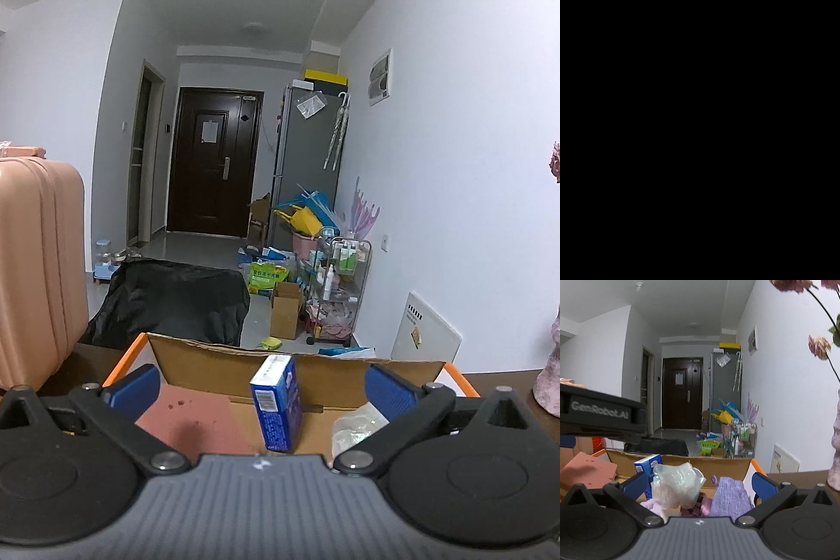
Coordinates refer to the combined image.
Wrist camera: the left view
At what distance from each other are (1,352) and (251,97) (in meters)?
4.589

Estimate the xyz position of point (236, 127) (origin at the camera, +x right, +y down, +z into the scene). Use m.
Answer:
(-0.587, -2.127, 4.115)

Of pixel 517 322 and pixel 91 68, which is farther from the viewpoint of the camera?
pixel 91 68

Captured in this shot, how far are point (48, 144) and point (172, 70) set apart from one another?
2.272m

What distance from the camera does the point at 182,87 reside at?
12.517 ft

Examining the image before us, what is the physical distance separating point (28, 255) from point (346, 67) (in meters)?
3.218

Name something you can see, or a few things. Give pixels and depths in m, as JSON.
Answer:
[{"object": "dark door", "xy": [216, 161], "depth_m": 4.256}, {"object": "cardboard box", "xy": [222, 366], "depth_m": 0.310}, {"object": "grey fridge", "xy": [309, 164], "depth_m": 2.680}, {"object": "reddish-brown flat sheet", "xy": [196, 420], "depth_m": 0.174}, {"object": "blue carton", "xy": [277, 403], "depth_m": 0.243}]

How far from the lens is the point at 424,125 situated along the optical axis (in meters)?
1.261

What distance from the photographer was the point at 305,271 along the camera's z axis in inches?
91.77

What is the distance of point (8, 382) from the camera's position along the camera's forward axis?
0.223m

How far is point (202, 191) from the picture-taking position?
14.363 ft

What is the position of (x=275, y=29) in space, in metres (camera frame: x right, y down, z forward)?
(-0.008, -2.866, 2.865)

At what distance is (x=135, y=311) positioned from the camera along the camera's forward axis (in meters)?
1.025

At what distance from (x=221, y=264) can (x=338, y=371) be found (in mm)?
3179

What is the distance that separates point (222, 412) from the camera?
19.7cm

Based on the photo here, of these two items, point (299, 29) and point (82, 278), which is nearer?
point (82, 278)

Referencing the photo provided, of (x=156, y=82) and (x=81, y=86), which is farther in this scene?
(x=156, y=82)

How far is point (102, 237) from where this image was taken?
2.508 m
